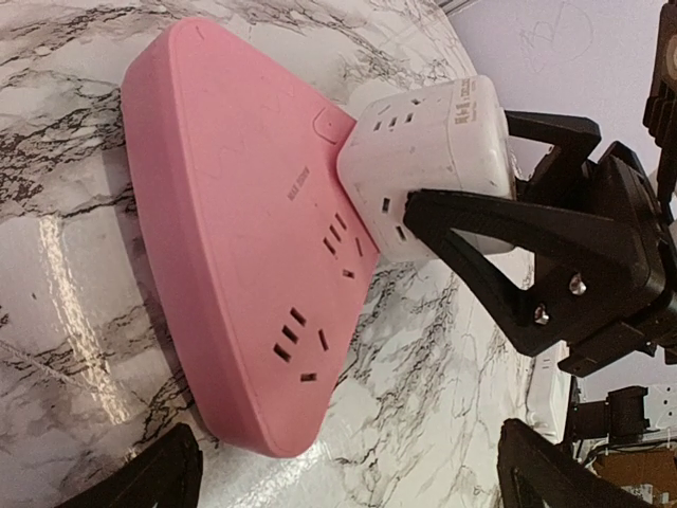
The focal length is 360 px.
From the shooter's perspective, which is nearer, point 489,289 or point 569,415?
point 489,289

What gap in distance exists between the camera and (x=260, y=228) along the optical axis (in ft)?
0.319

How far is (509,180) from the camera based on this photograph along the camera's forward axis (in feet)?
0.396

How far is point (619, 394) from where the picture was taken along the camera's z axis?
1.316ft

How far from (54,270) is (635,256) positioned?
188mm

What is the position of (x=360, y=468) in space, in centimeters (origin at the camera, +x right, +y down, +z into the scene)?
(0.7, 9.8, 15.1)

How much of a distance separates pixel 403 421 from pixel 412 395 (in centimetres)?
1.7

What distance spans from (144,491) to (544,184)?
0.197m

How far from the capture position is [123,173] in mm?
107

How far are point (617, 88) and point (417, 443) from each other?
0.656 meters

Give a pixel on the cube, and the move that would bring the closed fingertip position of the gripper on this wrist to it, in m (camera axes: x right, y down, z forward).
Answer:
[428, 148], offset (0.029, -0.093, 0.027)

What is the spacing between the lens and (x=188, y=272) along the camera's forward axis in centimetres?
8.3

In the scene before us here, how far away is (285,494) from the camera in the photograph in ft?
0.393

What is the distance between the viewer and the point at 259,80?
0.102 m

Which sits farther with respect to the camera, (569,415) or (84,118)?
(569,415)

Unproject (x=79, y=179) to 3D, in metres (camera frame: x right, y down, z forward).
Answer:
(-0.089, -0.027, 0.095)

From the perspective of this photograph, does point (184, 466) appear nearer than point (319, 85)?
Yes

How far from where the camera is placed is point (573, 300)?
118mm
